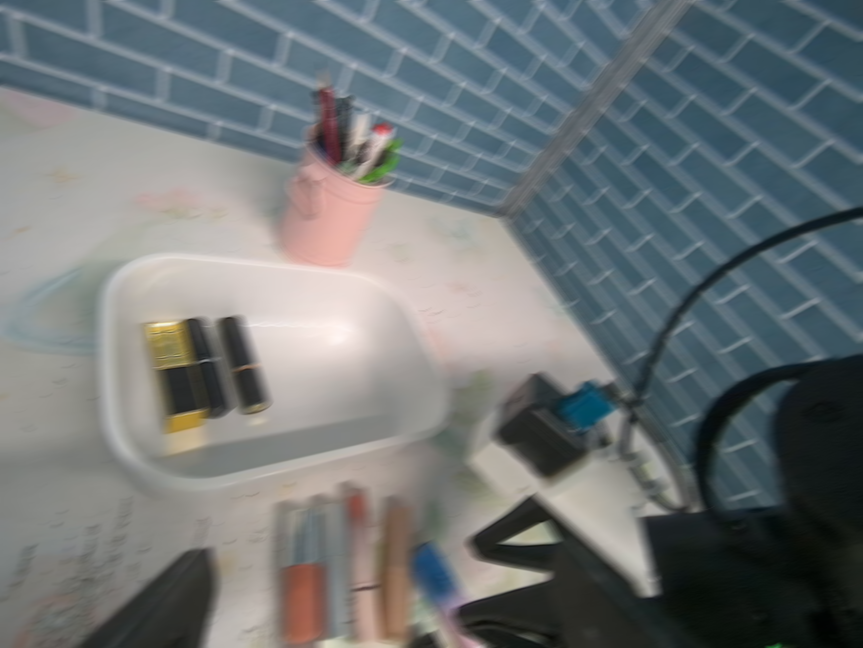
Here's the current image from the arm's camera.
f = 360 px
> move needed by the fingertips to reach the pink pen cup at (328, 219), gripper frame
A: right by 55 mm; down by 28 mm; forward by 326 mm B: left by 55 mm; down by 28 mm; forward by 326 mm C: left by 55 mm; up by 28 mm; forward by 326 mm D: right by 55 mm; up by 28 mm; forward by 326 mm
C
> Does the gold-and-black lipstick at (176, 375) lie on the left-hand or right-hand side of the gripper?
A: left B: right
A
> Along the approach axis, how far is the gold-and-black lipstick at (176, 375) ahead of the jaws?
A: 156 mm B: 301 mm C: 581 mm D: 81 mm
A
